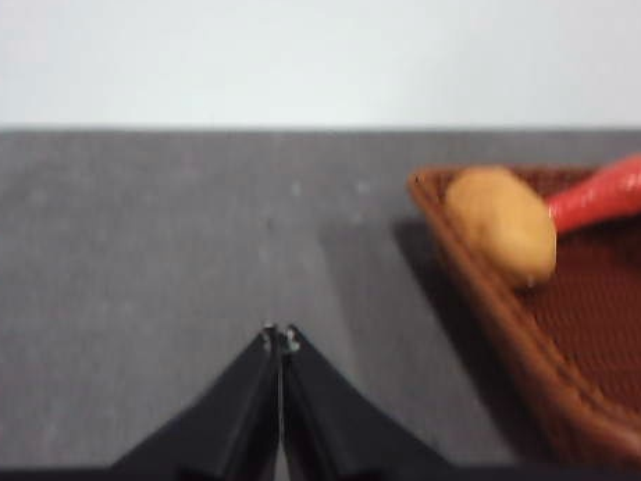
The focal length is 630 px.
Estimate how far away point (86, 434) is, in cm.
30.7
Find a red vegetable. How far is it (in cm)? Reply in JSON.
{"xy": [612, 189], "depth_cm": 44.3}
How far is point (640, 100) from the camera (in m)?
0.782
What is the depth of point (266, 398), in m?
0.107
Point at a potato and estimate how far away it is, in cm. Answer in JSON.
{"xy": [502, 224], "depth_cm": 38.8}
